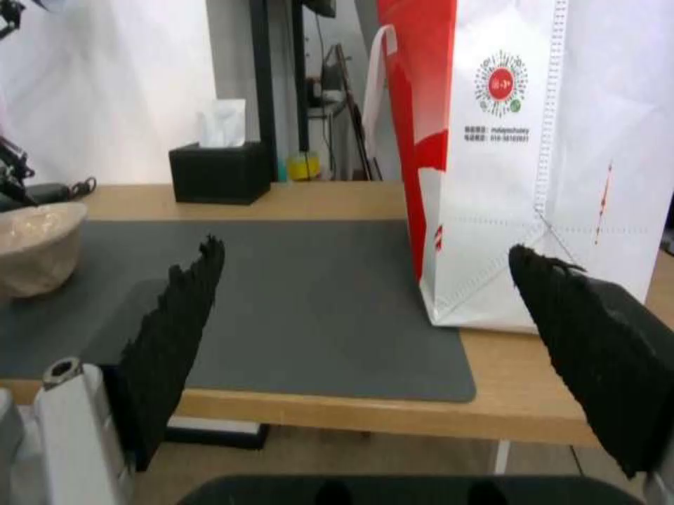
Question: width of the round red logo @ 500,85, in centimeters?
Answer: My estimate is 2.3 cm.

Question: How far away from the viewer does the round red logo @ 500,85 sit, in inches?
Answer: 12.7 in or so.

